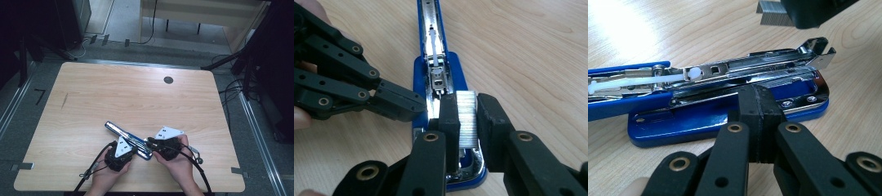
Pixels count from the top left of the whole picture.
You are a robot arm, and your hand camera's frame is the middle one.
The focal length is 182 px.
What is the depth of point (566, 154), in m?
0.15
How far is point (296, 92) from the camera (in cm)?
9.8
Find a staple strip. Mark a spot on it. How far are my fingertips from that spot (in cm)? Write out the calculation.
Where the fingertips would meet: at (467, 110), depth ≈ 11.2 cm
Staple strip: at (466, 119), depth ≈ 9.4 cm
Ahead = object depth - fingertip depth = 9.4 - 11.2 = -1.8 cm
Right of the fingertips ≈ -0.1 cm
Down from the fingertips ≈ 0.4 cm
Total distance = √(ahead² + right² + down²) = √((-1.8)² + (-0.1)² + 0.4²) = 1.8 cm
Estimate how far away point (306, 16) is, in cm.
11.5
